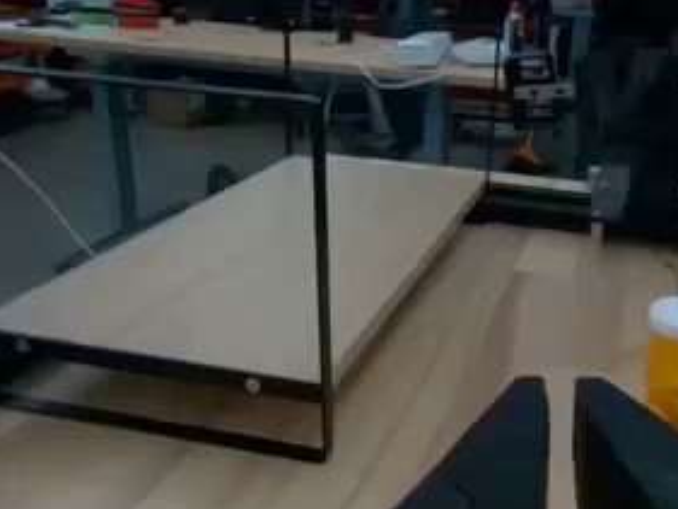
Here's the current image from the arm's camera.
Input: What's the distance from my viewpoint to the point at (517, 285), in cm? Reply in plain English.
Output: I'd estimate 59.8 cm.
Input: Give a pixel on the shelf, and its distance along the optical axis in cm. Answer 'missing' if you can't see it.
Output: (266, 254), 53.8 cm
